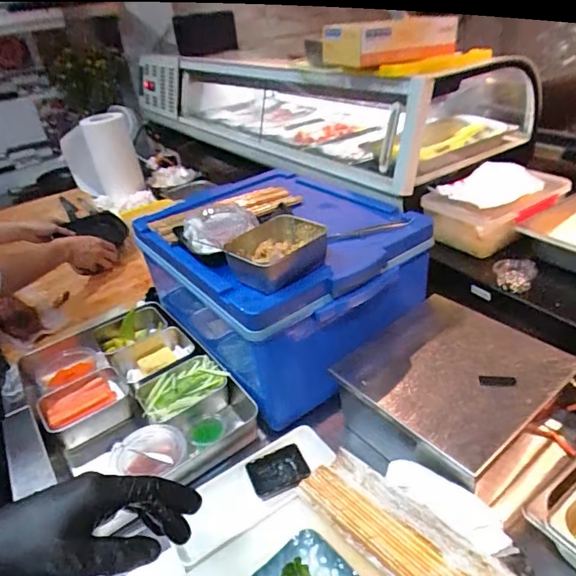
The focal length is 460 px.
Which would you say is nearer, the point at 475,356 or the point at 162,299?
the point at 475,356

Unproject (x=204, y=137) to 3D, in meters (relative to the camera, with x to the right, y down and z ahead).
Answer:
(-0.275, -0.497, 1.529)

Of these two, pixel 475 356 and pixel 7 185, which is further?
pixel 7 185

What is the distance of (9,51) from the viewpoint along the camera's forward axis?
173.9 centimetres

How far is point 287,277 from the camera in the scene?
2.133 ft

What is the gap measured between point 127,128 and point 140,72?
0.201 meters

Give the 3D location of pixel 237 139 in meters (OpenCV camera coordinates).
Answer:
(-0.139, -0.415, 1.291)

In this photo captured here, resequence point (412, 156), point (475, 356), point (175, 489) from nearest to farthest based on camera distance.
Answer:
point (175, 489) → point (475, 356) → point (412, 156)

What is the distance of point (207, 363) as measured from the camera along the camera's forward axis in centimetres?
80.0

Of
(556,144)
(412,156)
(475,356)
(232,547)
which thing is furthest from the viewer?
(556,144)

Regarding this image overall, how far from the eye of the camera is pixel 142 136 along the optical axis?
212.6 cm

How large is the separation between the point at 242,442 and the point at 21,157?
1.695 m

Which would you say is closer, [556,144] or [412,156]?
[412,156]

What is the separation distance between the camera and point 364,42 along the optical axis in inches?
32.43

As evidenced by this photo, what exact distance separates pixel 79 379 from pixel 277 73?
81.3 cm

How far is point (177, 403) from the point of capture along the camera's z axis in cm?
74.0

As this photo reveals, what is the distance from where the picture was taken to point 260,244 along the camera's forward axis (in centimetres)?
69.1

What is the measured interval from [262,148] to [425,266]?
0.673 meters

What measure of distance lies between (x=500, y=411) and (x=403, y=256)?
273mm

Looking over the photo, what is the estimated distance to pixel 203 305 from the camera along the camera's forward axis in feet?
3.028

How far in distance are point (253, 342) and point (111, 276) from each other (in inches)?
20.89

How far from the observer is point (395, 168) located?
891 millimetres

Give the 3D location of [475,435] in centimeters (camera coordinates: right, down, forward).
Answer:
(22.0, 17.3, 54.3)
